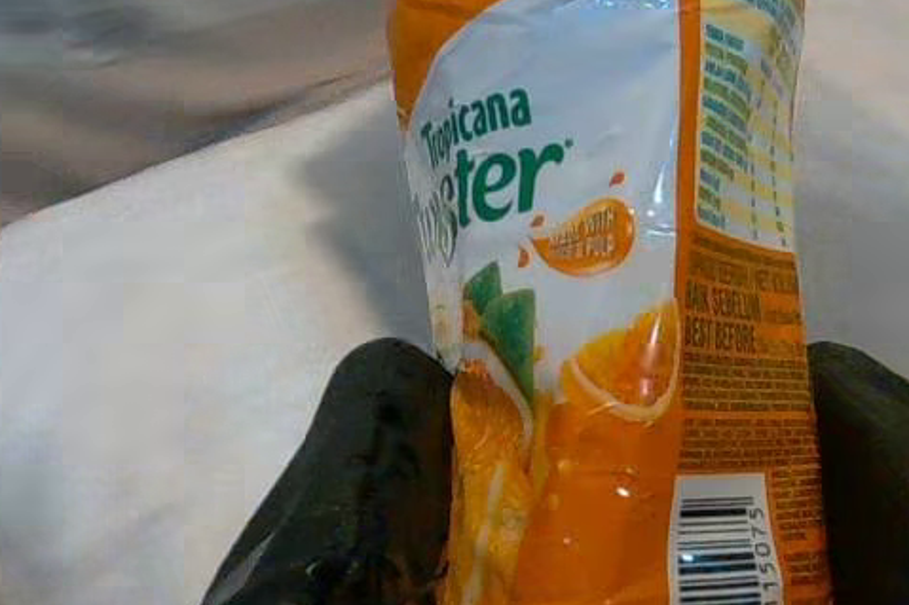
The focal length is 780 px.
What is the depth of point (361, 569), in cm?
6.1
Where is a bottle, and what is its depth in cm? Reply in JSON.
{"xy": [608, 334], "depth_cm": 7.2}
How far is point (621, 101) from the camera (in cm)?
7.6
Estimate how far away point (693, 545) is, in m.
0.069
